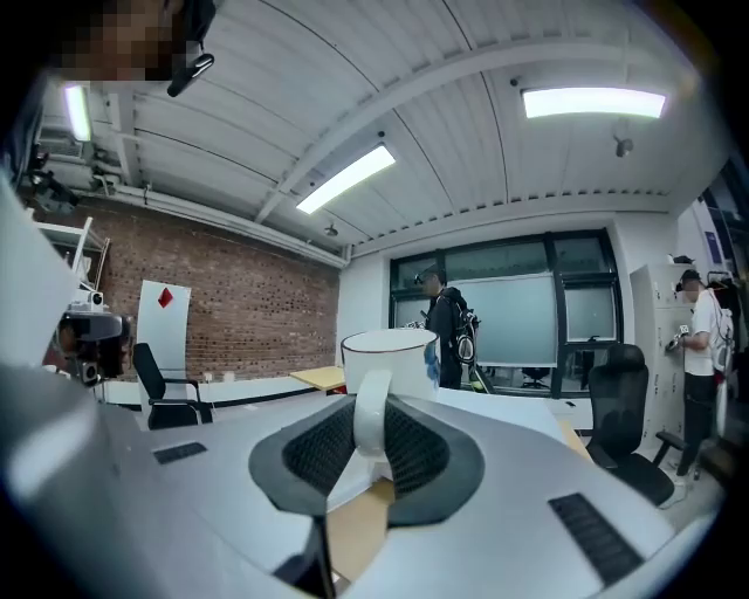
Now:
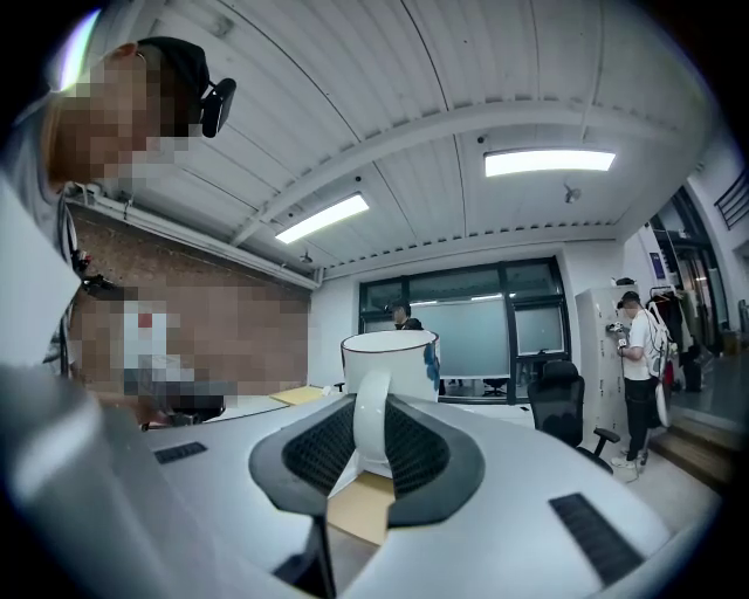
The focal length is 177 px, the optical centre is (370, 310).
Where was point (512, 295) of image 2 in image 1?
[560, 271]
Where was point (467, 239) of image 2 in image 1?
[509, 205]
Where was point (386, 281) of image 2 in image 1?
[419, 256]
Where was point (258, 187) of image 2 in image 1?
[275, 156]
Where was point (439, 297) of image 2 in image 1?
[478, 277]
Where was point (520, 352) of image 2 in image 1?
[569, 338]
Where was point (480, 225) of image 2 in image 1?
[523, 188]
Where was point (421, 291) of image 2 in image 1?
[458, 270]
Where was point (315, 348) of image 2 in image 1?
[343, 328]
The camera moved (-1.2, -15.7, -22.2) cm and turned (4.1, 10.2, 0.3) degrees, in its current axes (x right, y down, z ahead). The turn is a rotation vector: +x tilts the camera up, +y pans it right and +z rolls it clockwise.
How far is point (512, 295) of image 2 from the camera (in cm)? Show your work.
In image 1: (560, 271)
Lens distortion: too large to triangulate
Depth by eye ≈ 237.6 cm
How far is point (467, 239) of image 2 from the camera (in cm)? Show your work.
In image 1: (509, 205)
Lens distortion: too large to triangulate
Depth by eye ≈ 240.4 cm
